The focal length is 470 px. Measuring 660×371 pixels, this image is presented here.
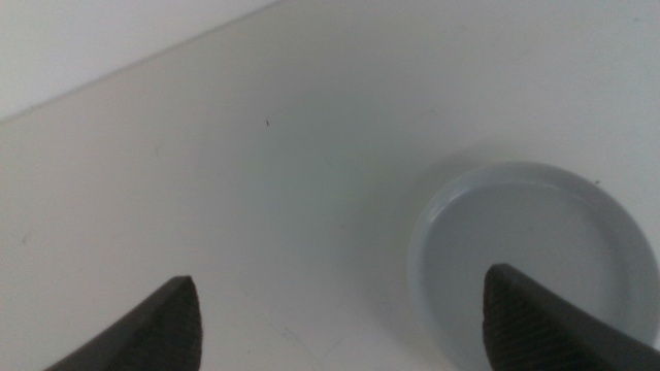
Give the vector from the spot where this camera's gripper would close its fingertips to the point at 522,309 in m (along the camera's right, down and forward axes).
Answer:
(0.036, -0.005, -0.022)

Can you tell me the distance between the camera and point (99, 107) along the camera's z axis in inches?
20.65

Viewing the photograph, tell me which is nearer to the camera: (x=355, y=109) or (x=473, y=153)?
(x=473, y=153)

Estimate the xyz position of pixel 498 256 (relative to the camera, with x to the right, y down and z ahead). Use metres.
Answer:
(0.138, 0.057, 0.382)

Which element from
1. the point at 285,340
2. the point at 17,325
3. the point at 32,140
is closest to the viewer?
the point at 285,340

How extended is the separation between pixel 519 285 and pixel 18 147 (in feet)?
1.855

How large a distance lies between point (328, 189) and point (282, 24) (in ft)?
0.738

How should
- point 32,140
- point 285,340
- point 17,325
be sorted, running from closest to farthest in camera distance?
point 285,340, point 17,325, point 32,140

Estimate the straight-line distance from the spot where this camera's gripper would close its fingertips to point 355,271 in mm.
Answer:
293

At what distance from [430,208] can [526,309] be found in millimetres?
307

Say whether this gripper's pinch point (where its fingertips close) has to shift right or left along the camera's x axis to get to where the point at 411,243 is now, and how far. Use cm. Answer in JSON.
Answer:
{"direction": "right", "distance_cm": 6.5}

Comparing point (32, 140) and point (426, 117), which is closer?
point (426, 117)

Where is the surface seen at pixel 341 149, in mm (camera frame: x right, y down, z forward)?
(12, -36, 465)

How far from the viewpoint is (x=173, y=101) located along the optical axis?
517mm

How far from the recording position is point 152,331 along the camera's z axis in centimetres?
9.2

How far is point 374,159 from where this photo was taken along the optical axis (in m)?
0.456

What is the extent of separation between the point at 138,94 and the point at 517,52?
414mm

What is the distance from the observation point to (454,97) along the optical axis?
18.81 inches

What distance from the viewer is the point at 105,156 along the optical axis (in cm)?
49.5

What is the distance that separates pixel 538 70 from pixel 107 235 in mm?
459

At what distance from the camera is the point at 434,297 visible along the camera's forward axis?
0.374m

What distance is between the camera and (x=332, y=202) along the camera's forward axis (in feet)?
1.446

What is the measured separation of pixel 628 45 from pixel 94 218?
0.565m

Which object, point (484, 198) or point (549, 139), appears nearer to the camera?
point (484, 198)

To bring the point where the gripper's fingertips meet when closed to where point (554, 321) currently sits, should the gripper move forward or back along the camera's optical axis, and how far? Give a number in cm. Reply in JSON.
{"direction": "back", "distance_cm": 3.2}

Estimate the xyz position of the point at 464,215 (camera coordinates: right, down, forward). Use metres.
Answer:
(0.115, 0.026, 0.398)

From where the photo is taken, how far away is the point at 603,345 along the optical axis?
78 millimetres
